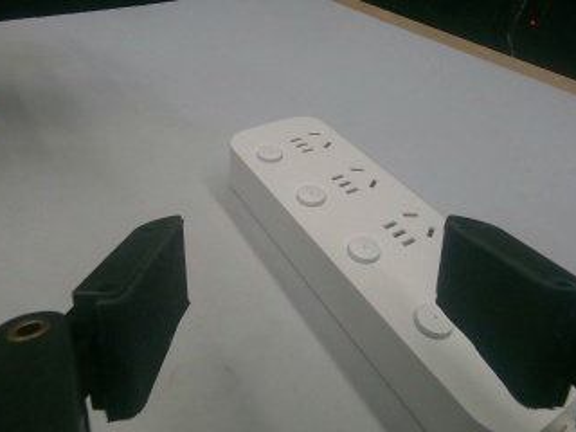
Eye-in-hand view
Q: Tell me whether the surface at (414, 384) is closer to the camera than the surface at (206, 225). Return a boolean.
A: true
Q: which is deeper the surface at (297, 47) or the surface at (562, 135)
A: the surface at (297, 47)
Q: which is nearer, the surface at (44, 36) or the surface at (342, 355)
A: the surface at (342, 355)
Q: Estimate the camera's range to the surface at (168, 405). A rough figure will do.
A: approximately 15 cm
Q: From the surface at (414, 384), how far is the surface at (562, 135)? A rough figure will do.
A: approximately 29 cm
